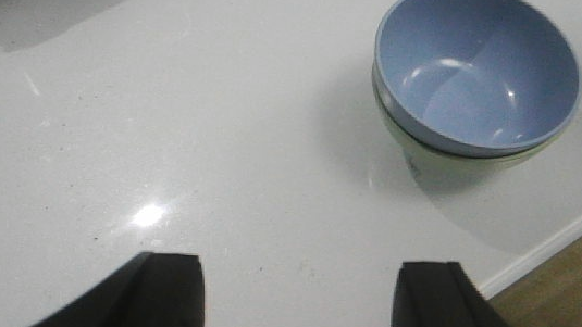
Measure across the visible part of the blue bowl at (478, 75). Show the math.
True size ≈ 13.2 cm
Edges: (373, 70), (578, 70)
Size in pixels = 578 - 373 = 205 px
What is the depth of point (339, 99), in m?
0.425
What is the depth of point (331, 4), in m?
0.475
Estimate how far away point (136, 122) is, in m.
0.432
